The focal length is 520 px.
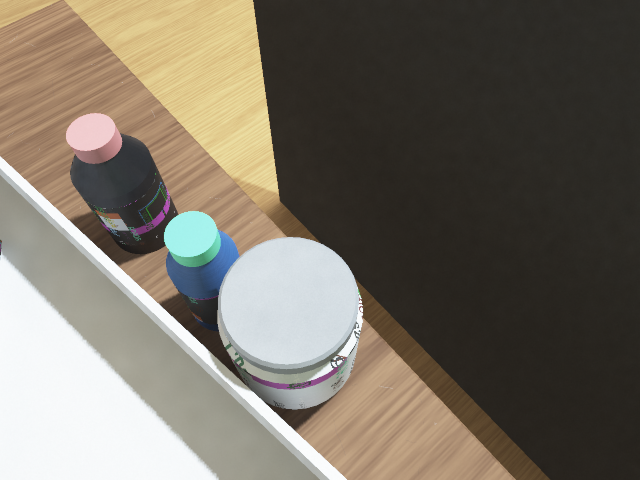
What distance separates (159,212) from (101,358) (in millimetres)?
111

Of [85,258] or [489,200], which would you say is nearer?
[85,258]

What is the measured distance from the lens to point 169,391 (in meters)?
0.355

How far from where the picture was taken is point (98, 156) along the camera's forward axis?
1.053 feet

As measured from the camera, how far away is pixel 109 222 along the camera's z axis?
368 millimetres

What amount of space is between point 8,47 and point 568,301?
0.654 metres

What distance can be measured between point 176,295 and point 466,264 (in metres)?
0.449

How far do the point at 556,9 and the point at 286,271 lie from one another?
292mm

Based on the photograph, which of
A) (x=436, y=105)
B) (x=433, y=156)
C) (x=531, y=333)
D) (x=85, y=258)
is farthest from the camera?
(x=531, y=333)

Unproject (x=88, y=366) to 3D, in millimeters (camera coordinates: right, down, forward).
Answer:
(-163, 89, 364)

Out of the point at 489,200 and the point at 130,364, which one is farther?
the point at 489,200

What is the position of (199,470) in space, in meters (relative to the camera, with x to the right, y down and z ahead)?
(-0.077, 0.147, 0.332)

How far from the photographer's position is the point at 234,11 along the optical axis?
5.045ft

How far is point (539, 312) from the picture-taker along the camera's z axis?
2.119ft

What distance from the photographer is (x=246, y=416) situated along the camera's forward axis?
1.140 ft

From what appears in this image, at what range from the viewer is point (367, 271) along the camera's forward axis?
103.7 cm

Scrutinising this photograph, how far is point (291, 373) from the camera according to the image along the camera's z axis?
27.7cm
